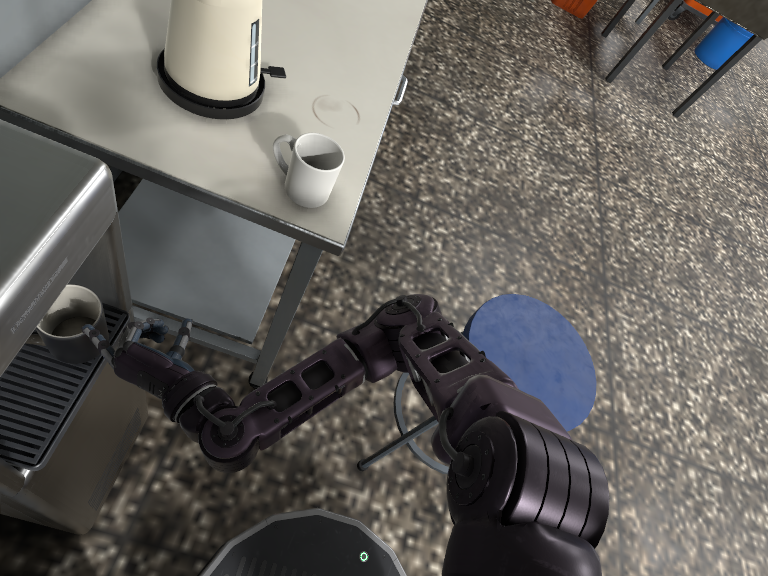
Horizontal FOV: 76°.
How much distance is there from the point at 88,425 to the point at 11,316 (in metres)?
0.434

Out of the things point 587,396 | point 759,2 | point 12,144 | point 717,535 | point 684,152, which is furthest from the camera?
point 684,152

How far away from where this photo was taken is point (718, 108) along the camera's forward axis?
364.3 cm

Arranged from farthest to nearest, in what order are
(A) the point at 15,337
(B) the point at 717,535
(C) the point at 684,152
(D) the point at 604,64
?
(D) the point at 604,64
(C) the point at 684,152
(B) the point at 717,535
(A) the point at 15,337

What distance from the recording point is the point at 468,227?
2096 mm

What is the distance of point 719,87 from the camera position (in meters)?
3.853

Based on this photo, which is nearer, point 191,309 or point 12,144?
point 12,144

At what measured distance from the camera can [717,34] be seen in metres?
3.847

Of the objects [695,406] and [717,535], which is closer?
[717,535]

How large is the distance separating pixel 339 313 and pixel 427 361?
3.850ft

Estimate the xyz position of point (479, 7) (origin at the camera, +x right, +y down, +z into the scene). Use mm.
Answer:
(606, -1779, 3118)

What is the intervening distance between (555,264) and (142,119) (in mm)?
1802

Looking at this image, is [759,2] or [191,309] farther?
[759,2]

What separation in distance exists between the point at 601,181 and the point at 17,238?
8.822ft

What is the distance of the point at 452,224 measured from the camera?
2.072 meters

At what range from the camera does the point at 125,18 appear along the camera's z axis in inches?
34.98

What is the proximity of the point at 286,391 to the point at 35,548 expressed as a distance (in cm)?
95.8

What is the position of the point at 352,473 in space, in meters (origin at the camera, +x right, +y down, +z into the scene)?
(-0.091, 0.538, 1.424)

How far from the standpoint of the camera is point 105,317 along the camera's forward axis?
2.428 ft

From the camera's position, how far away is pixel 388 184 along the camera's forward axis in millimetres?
2057

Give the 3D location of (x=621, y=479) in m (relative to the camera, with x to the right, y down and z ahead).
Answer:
(0.839, 0.676, 1.736)

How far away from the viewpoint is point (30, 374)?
669mm

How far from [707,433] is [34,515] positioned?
7.332 ft
